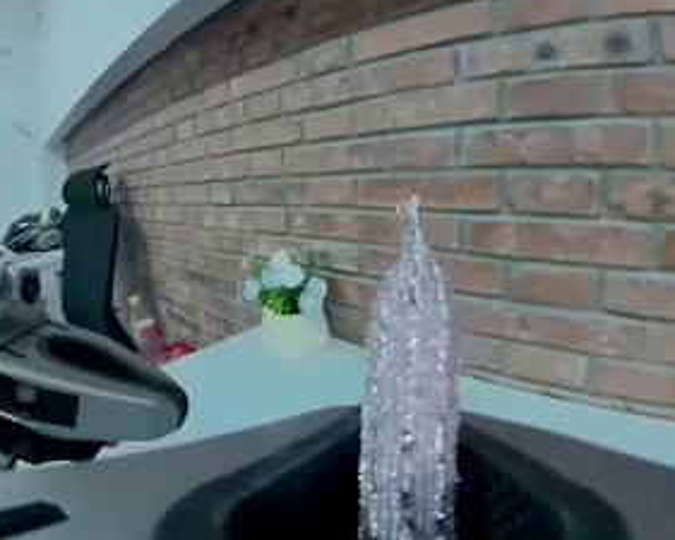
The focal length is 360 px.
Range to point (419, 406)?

2.8 inches

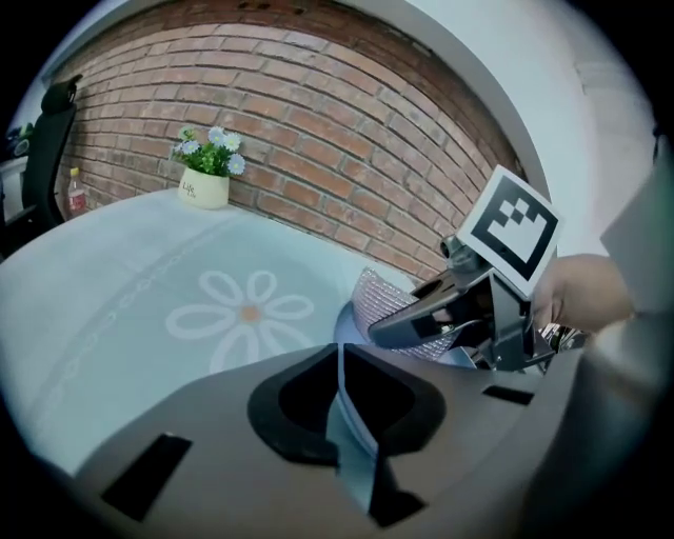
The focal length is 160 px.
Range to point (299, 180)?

15.0 inches

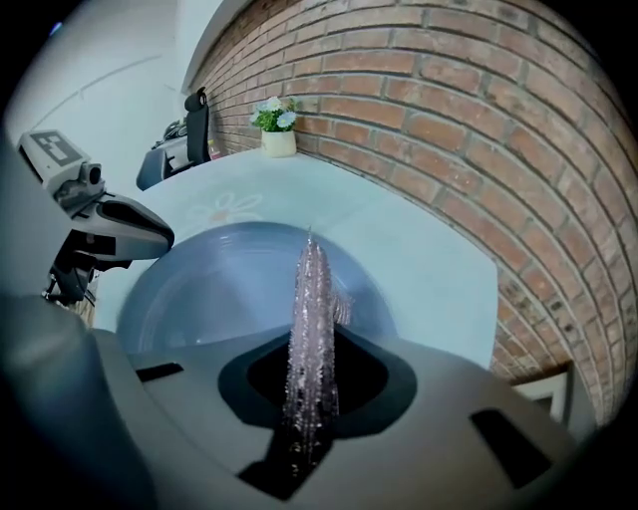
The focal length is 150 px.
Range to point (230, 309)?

5.0 inches

